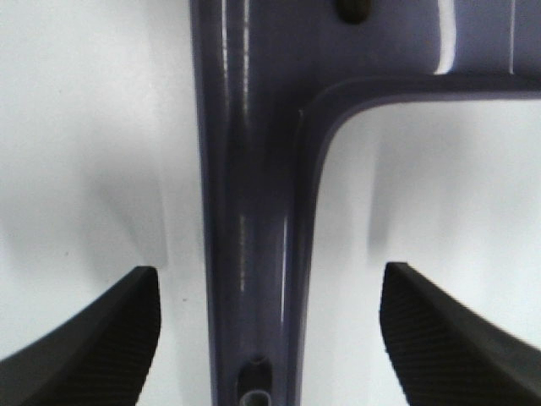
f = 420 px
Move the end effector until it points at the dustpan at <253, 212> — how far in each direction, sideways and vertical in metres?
left by 0.005 metres; up by 0.017 metres
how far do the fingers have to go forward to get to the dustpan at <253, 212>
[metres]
approx. 0.019 metres
